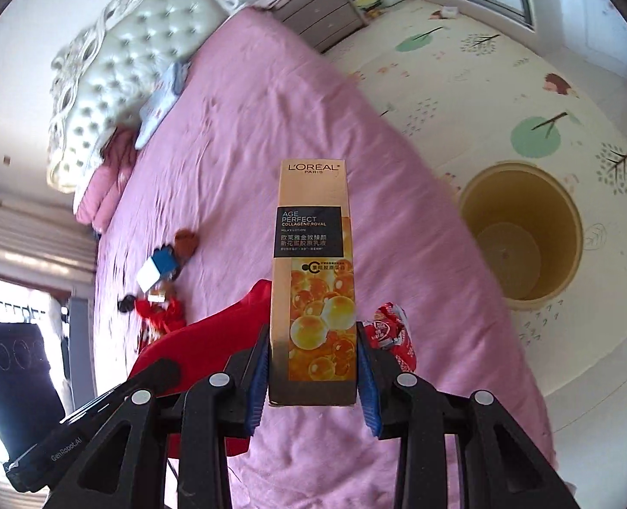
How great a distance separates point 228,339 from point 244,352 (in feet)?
0.181

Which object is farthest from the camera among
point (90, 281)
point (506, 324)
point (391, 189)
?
point (90, 281)

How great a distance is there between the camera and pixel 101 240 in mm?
1550

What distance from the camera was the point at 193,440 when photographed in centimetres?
5.0

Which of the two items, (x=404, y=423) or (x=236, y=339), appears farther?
(x=236, y=339)

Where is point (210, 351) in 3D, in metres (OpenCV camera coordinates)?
(-0.061, 0.057, 0.140)

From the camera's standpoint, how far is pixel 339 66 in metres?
1.143

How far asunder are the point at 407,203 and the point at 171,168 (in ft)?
2.507

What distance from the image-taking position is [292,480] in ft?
0.807

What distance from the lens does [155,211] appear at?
2.401ft

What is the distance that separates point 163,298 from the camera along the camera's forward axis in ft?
1.680

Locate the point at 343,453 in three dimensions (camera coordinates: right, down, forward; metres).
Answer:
(0.034, 0.216, 0.227)

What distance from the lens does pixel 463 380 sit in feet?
0.623

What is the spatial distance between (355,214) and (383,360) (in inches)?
9.04

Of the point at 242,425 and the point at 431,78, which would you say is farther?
the point at 431,78

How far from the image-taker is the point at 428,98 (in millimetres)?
823

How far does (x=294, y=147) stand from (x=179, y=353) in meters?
0.345
